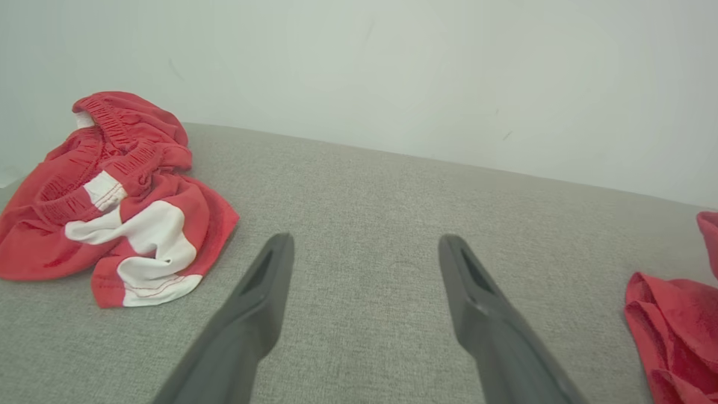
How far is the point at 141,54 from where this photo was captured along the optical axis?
606 mm

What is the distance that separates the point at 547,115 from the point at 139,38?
689 millimetres

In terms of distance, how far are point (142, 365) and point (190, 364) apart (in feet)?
0.503

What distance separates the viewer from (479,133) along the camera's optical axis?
25.52 inches

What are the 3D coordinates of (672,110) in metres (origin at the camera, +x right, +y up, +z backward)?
(0.533, 0.157, -0.615)

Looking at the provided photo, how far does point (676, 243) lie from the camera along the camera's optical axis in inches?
13.71

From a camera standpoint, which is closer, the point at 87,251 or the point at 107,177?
the point at 87,251

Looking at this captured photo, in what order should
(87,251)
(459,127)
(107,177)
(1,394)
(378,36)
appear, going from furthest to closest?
(459,127) → (378,36) → (107,177) → (87,251) → (1,394)

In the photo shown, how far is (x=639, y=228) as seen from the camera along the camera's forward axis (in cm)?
36.6

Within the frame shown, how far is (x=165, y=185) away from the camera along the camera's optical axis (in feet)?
0.844

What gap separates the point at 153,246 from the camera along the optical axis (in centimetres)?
21.5

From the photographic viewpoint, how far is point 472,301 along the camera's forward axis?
0.081 m

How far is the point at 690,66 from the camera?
1.913ft

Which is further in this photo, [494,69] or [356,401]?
[494,69]

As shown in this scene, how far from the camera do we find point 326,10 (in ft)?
1.872

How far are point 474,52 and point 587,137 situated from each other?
25.8 centimetres

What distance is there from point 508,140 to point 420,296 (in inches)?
19.65

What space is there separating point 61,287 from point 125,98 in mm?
205

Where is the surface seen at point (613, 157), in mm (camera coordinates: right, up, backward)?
(460, 81, -658)

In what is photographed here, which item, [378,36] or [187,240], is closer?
[187,240]

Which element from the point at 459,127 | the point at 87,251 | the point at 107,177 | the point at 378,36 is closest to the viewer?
the point at 87,251

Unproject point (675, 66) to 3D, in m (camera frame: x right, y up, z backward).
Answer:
(0.509, 0.218, -0.584)

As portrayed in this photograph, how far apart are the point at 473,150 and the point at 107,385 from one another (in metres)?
0.623
